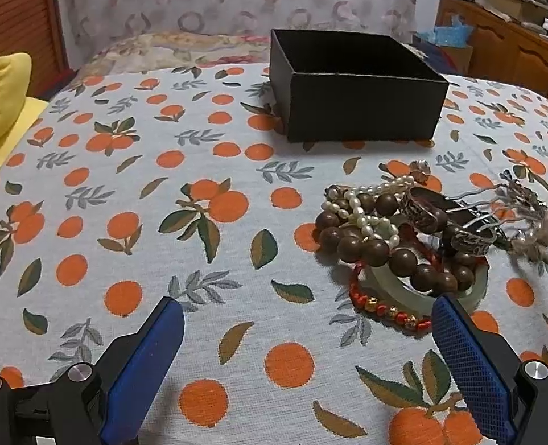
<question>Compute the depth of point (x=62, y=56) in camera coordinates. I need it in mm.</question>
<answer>1020 mm</answer>
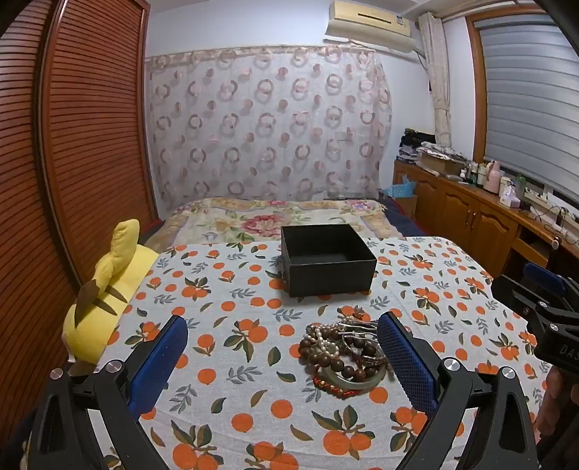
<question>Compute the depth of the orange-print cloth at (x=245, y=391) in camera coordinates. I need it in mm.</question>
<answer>198 mm</answer>
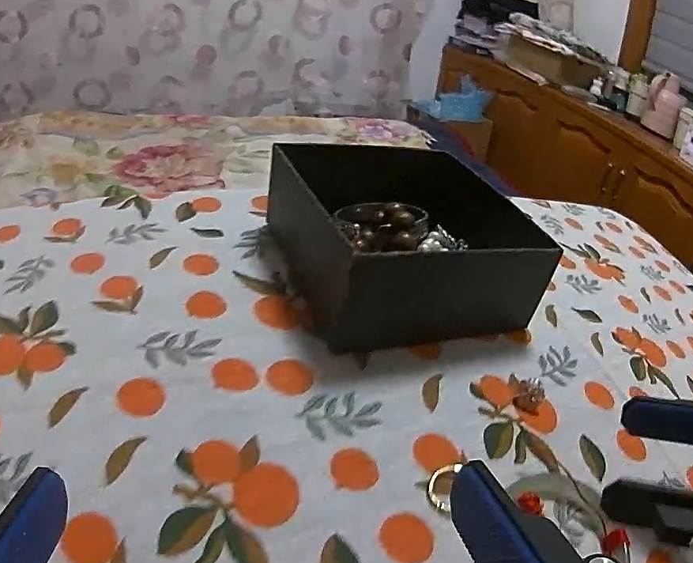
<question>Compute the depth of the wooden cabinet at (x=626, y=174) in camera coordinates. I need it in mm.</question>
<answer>1384 mm</answer>
